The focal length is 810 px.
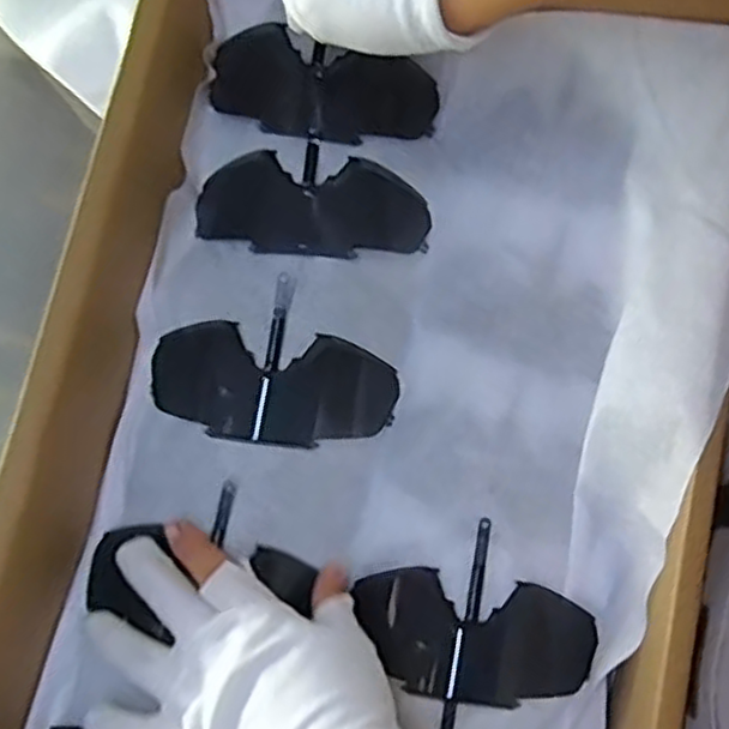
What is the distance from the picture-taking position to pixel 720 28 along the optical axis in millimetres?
413

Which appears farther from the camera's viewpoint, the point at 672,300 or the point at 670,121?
the point at 670,121

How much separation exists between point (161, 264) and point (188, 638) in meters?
0.212

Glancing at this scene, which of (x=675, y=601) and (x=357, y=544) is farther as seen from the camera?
(x=357, y=544)

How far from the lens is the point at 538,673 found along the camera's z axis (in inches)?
15.94

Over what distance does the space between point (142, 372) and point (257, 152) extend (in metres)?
0.142

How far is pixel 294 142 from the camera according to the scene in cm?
47.5

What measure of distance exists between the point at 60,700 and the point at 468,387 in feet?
0.888

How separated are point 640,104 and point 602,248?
8.4 centimetres

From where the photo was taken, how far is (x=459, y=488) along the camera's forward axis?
0.428 metres

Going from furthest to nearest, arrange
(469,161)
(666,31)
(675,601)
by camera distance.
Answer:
1. (469,161)
2. (666,31)
3. (675,601)

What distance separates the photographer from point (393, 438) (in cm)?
46.4

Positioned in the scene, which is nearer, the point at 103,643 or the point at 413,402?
the point at 103,643

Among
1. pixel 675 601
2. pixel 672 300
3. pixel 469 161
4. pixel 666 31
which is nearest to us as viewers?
pixel 675 601

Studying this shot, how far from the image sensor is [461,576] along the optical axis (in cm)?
41.6

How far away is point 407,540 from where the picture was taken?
0.435m

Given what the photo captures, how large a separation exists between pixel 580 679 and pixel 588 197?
0.263m

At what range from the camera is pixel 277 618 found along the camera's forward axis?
0.388m

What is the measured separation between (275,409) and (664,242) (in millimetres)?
225

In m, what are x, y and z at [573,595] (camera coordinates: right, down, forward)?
(0.112, 0.124, 0.421)

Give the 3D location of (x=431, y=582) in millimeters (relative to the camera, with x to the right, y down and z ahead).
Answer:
(36, 113, 420)

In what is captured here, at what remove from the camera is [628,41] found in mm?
443

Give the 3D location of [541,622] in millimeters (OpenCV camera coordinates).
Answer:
(92, 134, 411)
